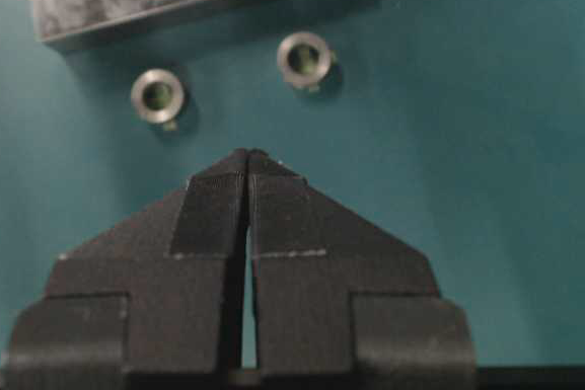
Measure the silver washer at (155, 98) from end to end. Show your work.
True size ≈ 2.5 cm
Opposite edges: (136, 111), (180, 82)
Size in pixels = √((180 - 136)² + (111 - 82)²) = 53 px
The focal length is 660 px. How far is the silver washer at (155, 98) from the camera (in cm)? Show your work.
Depth = focal length × true size / size in pixels = 660 × 2.5 / 53 = 31.1 cm
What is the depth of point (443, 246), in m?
0.299
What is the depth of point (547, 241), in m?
0.295
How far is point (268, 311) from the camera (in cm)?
8.4
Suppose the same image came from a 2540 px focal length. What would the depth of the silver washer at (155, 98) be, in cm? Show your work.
Depth = focal length × true size / size in pixels = 2540 × 2.5 / 53 = 119.8 cm
